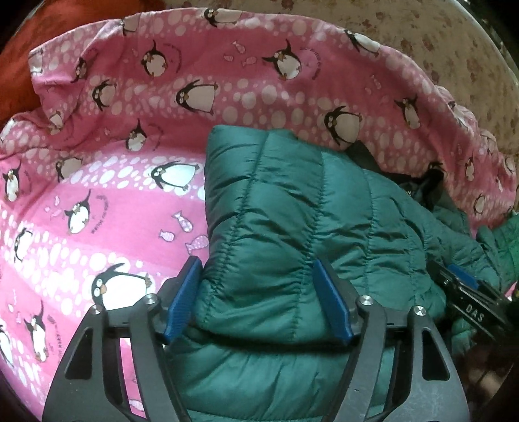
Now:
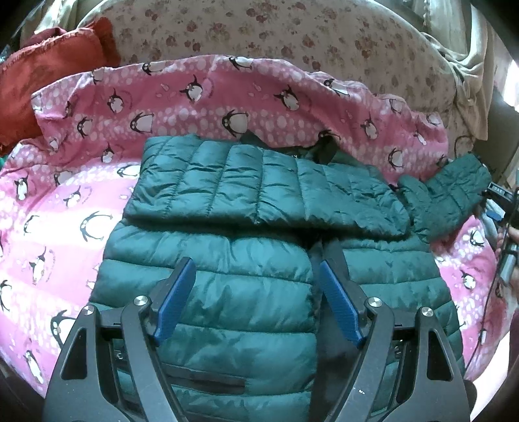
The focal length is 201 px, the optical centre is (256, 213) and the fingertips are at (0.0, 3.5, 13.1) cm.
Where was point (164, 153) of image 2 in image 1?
[268, 163]
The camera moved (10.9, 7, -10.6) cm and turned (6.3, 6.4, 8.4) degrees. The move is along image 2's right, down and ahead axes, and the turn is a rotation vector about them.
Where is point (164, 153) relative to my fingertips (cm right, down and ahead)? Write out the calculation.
In image 1: (268, 163)
Lens distortion: too large to triangulate
Estimated depth: about 24.0 cm
Right of the camera: about -12.4 cm
Down from the camera: about -8.0 cm
From the fingertips = (right, down, depth) - fingertips = (-12.4, -8.0, 24.0) - (0.0, 3.5, 13.1) = (-12.4, -11.5, 10.9) cm
Between the fingers? no
